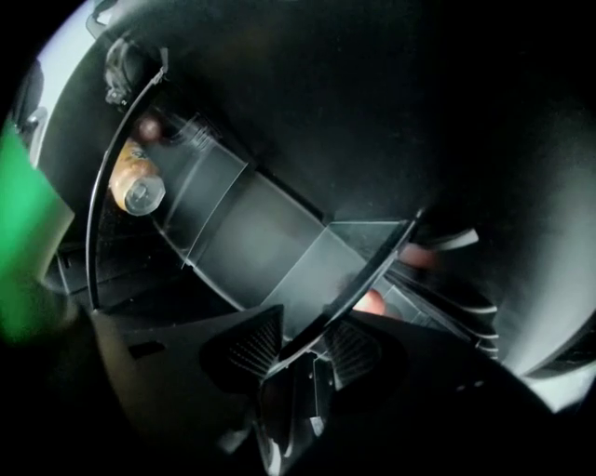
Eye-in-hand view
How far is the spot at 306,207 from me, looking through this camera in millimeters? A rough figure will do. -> 281 mm
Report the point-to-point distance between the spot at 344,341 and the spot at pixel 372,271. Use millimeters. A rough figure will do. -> 47 mm
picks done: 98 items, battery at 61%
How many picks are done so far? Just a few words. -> 98 items
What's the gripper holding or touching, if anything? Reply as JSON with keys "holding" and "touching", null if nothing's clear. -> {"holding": null, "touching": null}
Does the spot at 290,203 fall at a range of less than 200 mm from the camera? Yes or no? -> No
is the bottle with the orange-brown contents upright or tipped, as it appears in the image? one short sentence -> It appears tipped at an angle in the image, with its clear end toward the lower right.
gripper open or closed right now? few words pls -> looks open
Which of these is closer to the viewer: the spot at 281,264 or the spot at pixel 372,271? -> The spot at pixel 372,271
